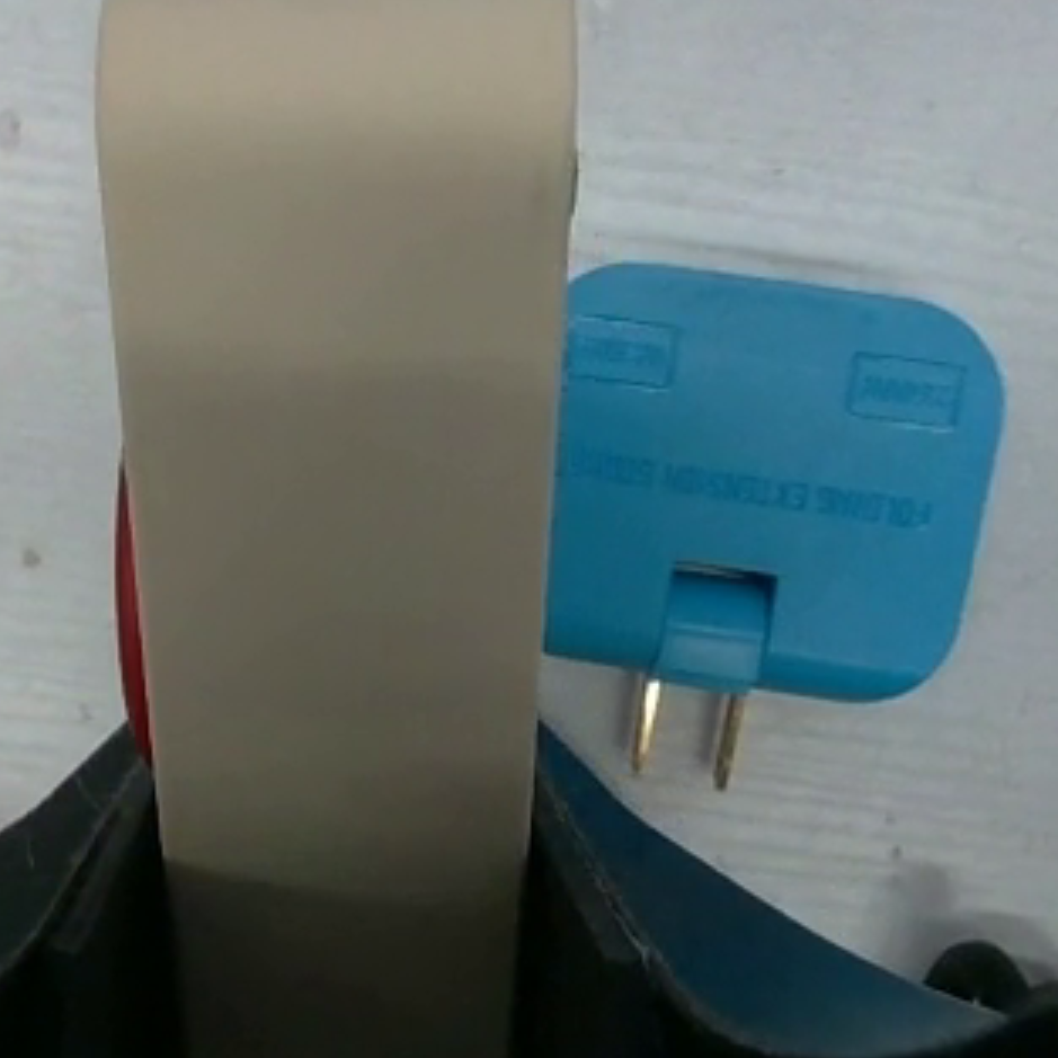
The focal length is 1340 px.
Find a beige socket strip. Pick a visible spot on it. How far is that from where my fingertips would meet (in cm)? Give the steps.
Where the fingertips would meet: at (339, 739), depth ≈ 14.9 cm
Beige socket strip: at (336, 119), depth ≈ 7.1 cm
Ahead = object depth − fingertip depth = 7.1 − 14.9 = -7.8 cm
Right of the fingertips ≈ 0.1 cm
Down from the fingertips ≈ -4.2 cm
Straight-line distance = √(ahead² + right² + down²) = √((-7.8)² + 0.1² + (-4.2)²) = 8.9 cm
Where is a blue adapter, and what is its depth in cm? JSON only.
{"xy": [779, 447], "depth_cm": 17.8}
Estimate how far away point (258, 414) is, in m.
0.078
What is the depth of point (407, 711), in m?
0.089
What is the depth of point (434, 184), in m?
0.072
